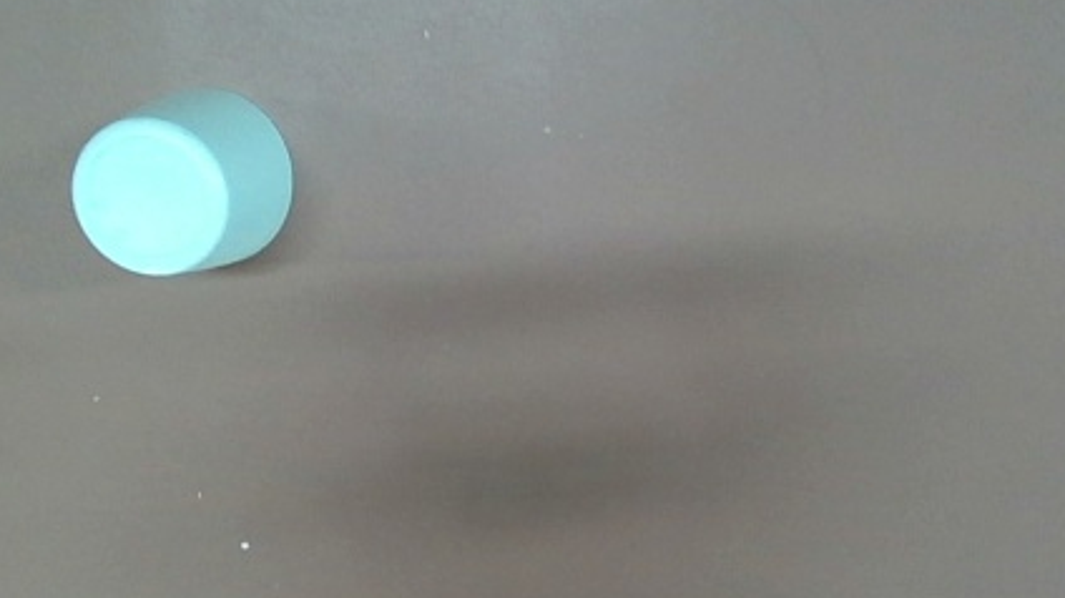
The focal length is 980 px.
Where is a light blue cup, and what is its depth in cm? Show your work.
Position in the image: (182, 187)
Edge pixels: (155, 104), (210, 268)
Span in the image = sqrt((210 - 155)^2 + (268 - 104)^2) = 173 px
True span: about 6.2 cm
Depth = focal length * true span / span in the image = 980 * 6.2 / 173 = 35.1 cm
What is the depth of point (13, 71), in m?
0.411
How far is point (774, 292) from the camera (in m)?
0.444
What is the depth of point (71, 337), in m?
0.447
